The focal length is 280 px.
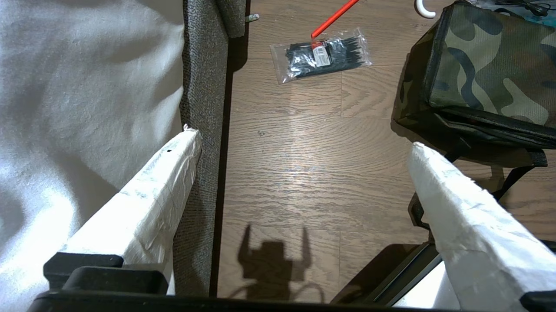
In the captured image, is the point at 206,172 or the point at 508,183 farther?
the point at 508,183

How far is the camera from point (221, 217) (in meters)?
0.646

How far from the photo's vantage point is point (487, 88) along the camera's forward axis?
50.3cm

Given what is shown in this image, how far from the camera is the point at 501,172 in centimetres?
65.0

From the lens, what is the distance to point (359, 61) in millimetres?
684

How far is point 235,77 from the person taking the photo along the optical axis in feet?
2.235

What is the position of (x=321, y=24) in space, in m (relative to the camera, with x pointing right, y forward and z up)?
(0.106, 0.693, 0.334)

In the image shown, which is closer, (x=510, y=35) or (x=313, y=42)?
(x=510, y=35)

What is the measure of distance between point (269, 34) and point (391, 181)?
18.06 inches

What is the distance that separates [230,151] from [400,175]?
40.4 cm

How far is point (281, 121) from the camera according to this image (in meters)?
0.673

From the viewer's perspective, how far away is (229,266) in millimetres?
634

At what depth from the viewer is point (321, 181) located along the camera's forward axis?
65.9 cm

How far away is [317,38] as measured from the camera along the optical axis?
2.267 ft

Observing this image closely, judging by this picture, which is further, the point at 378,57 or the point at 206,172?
the point at 378,57

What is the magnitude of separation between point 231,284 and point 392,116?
54.0 cm

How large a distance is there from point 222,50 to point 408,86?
39.9 centimetres

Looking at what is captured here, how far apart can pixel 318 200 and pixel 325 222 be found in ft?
0.176

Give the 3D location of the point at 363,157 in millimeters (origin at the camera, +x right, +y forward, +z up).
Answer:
(201, 664, 5)

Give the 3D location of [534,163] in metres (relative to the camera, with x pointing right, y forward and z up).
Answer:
(0.497, 0.544, -0.008)

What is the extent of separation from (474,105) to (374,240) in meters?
0.341
